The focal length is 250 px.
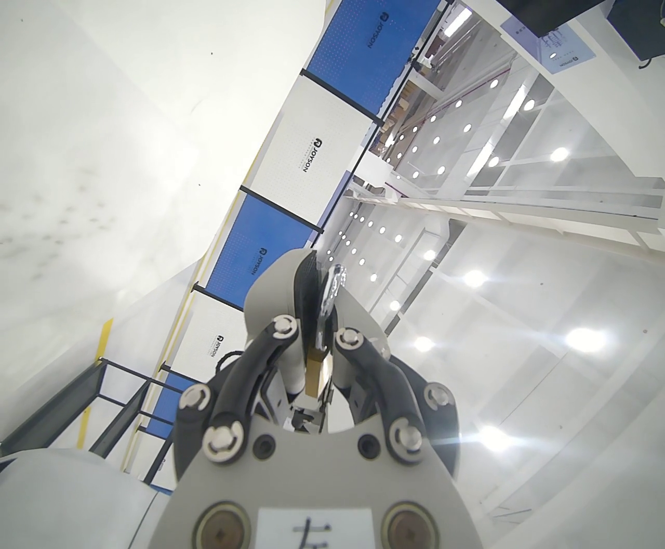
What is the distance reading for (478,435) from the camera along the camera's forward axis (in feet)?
22.13

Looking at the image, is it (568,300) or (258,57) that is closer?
(258,57)

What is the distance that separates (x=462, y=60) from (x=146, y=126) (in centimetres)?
1713.1

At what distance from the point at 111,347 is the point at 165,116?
100.28 inches

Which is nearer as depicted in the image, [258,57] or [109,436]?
[258,57]

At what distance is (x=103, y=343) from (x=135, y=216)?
2254 millimetres

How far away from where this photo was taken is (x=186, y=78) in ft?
0.70

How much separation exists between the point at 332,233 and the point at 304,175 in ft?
33.31

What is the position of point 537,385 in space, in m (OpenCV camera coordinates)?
(5.564, 2.865, 6.112)

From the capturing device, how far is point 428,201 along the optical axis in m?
10.09

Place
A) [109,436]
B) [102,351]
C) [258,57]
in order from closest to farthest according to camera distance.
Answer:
[258,57], [109,436], [102,351]

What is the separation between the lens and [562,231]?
6290 mm

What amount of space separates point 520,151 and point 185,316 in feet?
38.15

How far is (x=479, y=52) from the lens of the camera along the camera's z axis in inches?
427.81

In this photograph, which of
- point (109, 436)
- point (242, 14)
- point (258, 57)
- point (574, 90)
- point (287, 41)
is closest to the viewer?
point (242, 14)

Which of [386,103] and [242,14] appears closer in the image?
[242,14]

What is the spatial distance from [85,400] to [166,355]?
2.51m

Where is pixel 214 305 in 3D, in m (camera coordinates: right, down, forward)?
(-1.642, 0.456, 3.732)

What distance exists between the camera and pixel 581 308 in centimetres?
585.1

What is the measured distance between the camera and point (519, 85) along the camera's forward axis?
348.07 inches

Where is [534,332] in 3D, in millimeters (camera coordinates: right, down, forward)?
(5842, 1596, 6583)

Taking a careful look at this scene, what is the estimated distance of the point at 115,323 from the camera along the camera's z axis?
1.87 m

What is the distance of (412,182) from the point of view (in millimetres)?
11587
